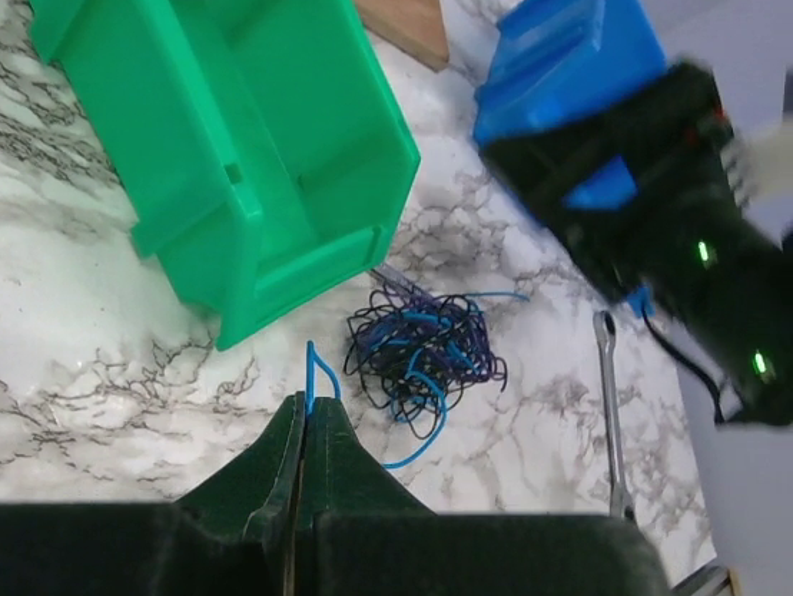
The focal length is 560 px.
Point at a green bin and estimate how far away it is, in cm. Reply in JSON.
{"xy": [244, 112], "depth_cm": 29.9}
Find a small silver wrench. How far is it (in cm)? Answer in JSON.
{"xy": [603, 323], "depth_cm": 58.3}
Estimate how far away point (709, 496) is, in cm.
73.0
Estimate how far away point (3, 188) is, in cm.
21.5
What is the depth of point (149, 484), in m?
0.23
